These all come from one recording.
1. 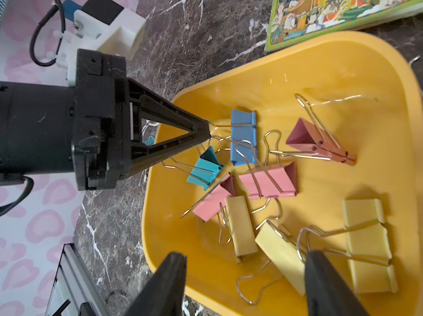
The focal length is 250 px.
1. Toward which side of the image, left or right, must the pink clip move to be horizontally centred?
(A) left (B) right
A
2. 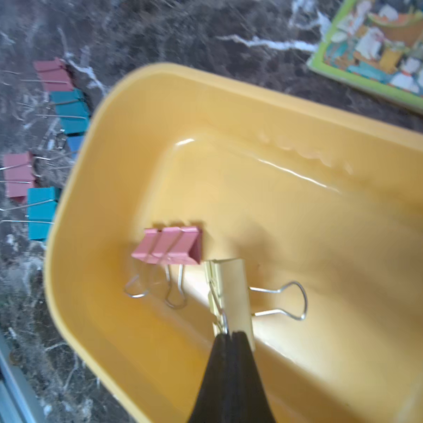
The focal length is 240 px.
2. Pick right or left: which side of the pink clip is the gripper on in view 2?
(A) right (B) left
A
